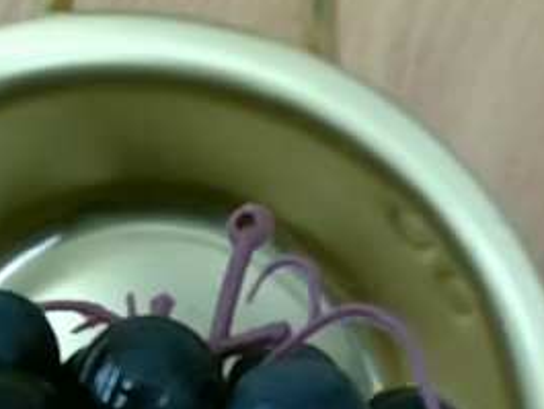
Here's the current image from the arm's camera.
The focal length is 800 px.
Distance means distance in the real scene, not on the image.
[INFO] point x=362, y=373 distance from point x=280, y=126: 3.2 inches
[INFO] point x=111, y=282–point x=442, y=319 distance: 3.5 inches
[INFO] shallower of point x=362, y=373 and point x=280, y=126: Point x=280, y=126
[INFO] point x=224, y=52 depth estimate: 5.8 inches
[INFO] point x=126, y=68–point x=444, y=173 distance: 2.4 inches
